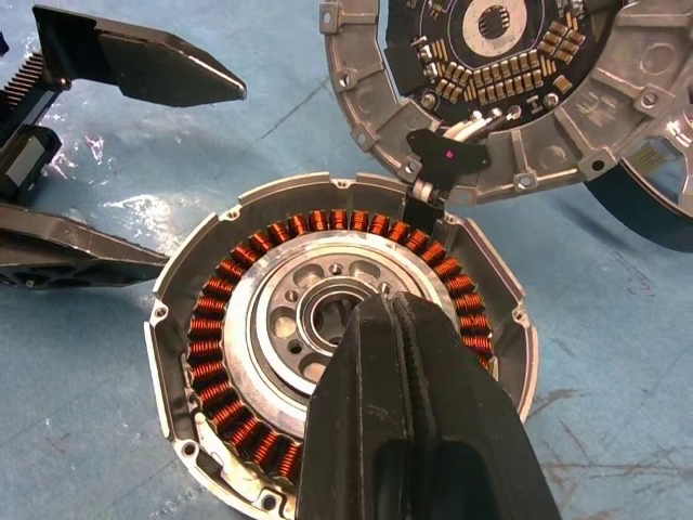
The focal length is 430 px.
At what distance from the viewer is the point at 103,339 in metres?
0.14

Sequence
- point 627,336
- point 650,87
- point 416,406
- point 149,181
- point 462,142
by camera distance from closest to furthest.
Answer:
point 416,406 < point 650,87 < point 462,142 < point 627,336 < point 149,181

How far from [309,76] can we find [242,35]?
0.06m

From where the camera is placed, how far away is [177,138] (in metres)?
0.20

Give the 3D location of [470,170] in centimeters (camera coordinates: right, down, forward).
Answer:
(3.5, -2.5, 11.8)

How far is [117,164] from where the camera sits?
184 mm

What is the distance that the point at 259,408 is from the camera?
0.332 ft

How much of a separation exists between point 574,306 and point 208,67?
0.526 feet

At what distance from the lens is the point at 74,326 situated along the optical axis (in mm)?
140

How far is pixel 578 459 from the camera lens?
4.97 inches

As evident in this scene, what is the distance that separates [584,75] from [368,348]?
88 millimetres

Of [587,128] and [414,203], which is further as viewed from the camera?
[414,203]

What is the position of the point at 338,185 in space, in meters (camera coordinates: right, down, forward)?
(-0.001, -0.023, 0.132)

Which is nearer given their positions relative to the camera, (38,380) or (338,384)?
(338,384)

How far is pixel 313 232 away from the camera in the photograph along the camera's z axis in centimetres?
12.9

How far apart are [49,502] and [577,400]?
0.16 metres

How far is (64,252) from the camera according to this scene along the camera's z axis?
0.12m

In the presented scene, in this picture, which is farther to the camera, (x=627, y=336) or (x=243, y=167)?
(x=243, y=167)

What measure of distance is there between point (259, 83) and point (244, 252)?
0.13 meters

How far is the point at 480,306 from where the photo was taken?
0.12m

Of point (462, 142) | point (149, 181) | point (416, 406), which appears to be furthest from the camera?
point (149, 181)

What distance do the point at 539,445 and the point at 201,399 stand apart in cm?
9.9

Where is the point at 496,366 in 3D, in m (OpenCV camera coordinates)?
(0.040, 0.027, 0.111)
